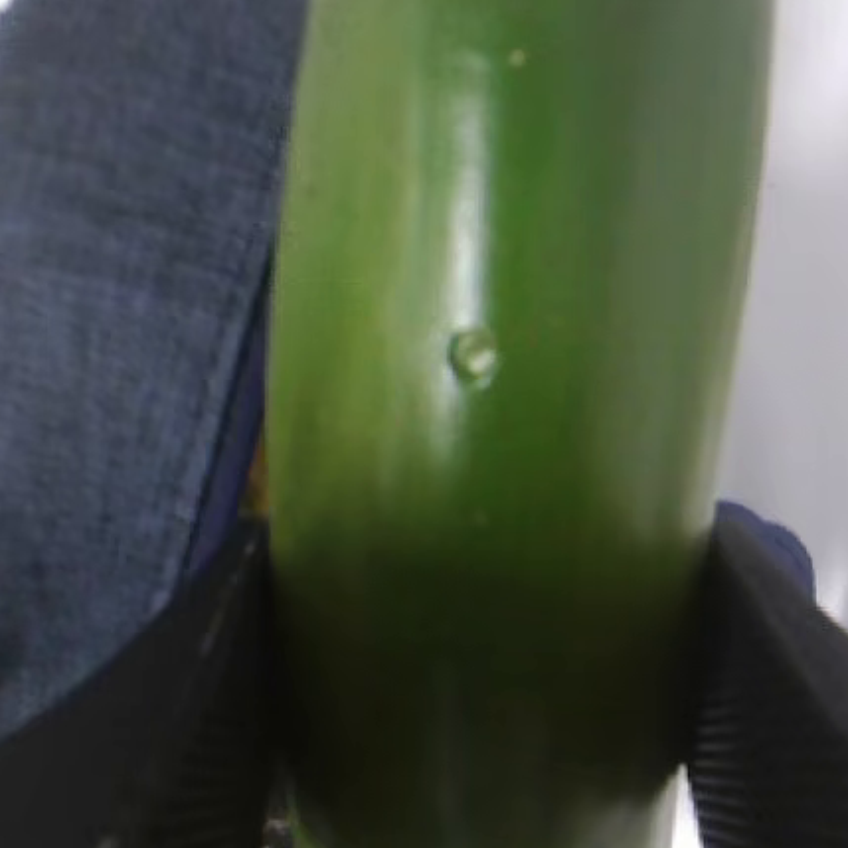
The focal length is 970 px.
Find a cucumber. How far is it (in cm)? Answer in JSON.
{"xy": [526, 155], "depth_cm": 8.3}
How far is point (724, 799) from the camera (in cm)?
9.7
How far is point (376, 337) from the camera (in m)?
0.09
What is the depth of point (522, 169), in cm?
8.3
